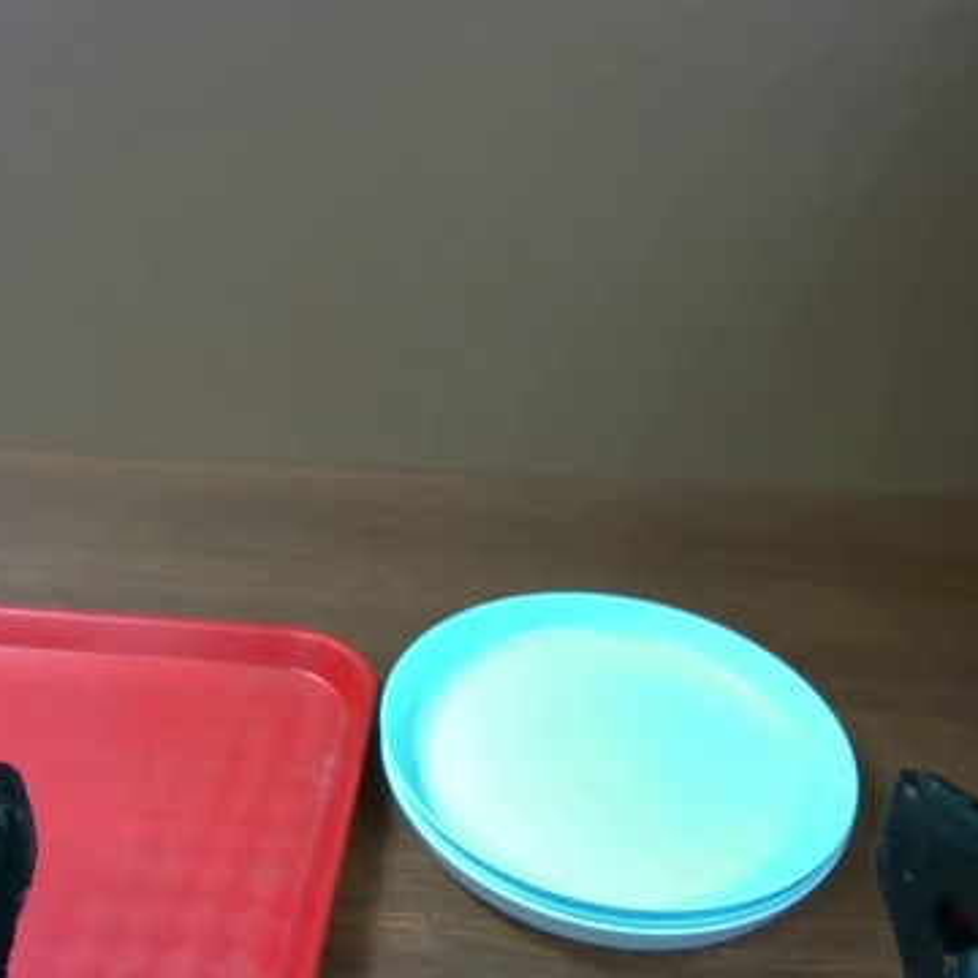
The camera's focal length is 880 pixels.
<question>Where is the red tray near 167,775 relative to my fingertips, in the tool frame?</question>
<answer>It's 4.6 in left, 7.1 in down and 7.9 in forward in the gripper's frame.</answer>
